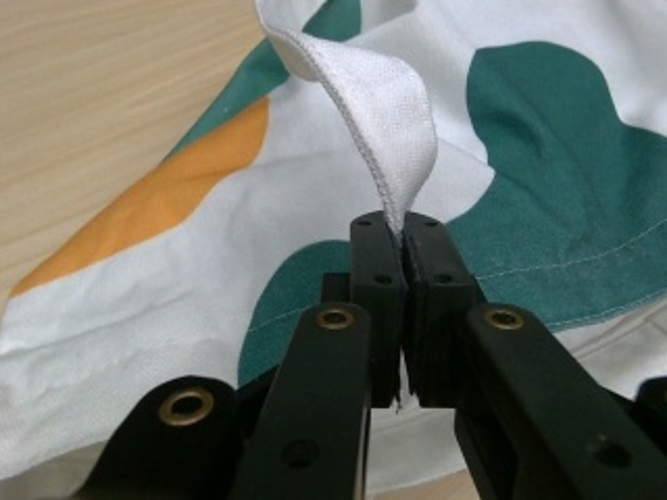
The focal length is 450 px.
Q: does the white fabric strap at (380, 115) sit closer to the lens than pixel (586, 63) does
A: Yes
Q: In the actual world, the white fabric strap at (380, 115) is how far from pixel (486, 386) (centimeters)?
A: Roughly 7.0 centimeters in a straight line.
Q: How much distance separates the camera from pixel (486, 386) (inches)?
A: About 2.6 inches.
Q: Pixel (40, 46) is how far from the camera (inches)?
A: Maybe 11.6 inches.
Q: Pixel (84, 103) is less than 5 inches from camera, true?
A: No
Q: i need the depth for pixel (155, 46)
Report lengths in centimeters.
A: Estimated at 30.0 centimeters.
